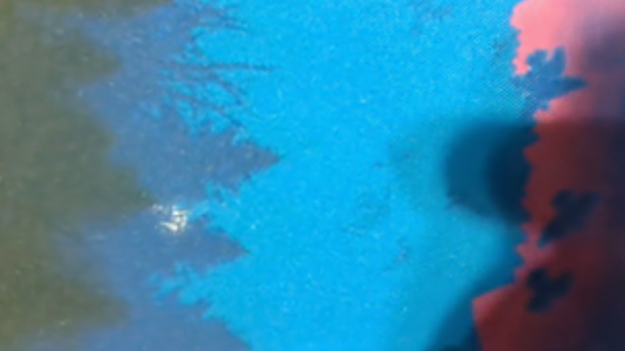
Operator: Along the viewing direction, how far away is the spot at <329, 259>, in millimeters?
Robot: The depth is 238 millimeters.
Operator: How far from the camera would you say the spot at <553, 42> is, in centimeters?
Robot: The spot at <553, 42> sits about 24.1 centimeters away.
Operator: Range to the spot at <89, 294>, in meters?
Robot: The camera is 0.237 meters from the spot at <89, 294>.
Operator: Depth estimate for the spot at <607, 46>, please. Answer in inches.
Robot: Depth: 9.5 inches.
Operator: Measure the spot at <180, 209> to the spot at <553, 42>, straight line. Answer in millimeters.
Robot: Just about 105 millimeters.
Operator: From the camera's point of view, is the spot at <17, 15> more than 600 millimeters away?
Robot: No.
